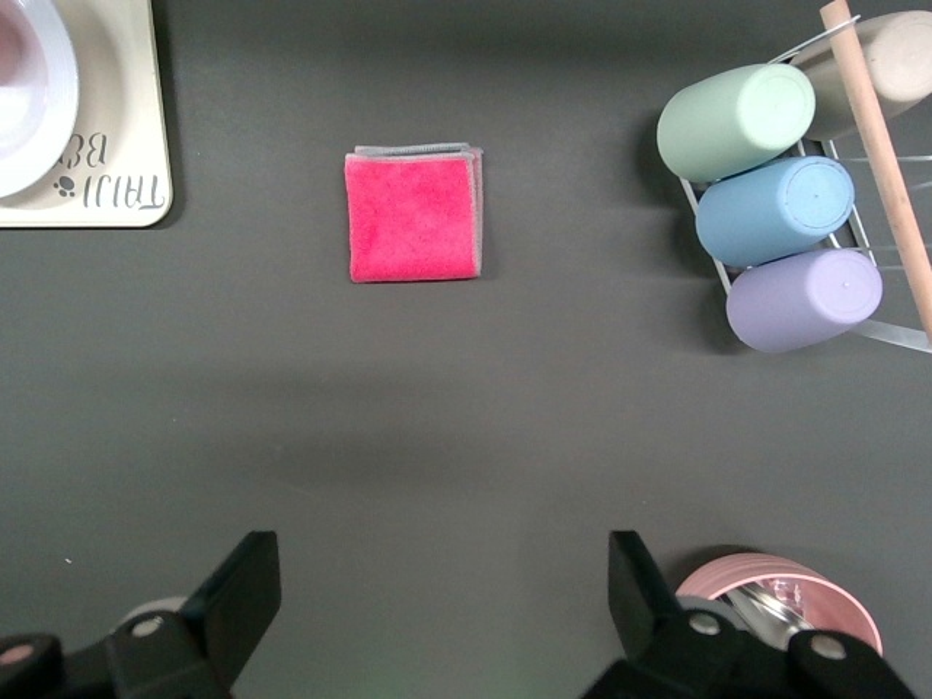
The pink cloth is roughly 12.0 centimetres across.
Measured from the camera, the pink cloth is 51.0 centimetres away.
The distance from the camera to the plate located at <37, 51> is 50.9 centimetres.
